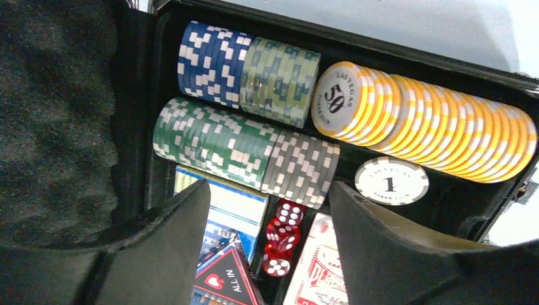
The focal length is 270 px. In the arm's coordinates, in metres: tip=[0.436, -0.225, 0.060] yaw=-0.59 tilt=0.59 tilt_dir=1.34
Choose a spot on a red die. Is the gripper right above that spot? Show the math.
Red die: at (276, 260)
Going straight down, the gripper lands at: (267, 185)
Error right in the picture: about 0.001 m
Error up in the picture: about -0.066 m
Picture right, in the arm's axes = (cos(yaw), sin(yaw)) = (cos(-0.59), sin(-0.59)) = (0.831, -0.556)
Picture up, in the arm's axes = (-sin(yaw), cos(yaw)) = (0.556, 0.831)
Move = error right * picture right + error up * picture up = 0.001 * (0.831, -0.556) + (-0.066) * (0.556, 0.831) = (-0.036, -0.055) m
New position = tip + move = (0.436, -0.225) + (-0.036, -0.055) = (0.400, -0.280) m
Length of the move = sqrt((-0.036)^2 + (-0.055)^2) = 0.066 m
Lined up (within 0.02 m)? 0.066 >= 0.02, so no
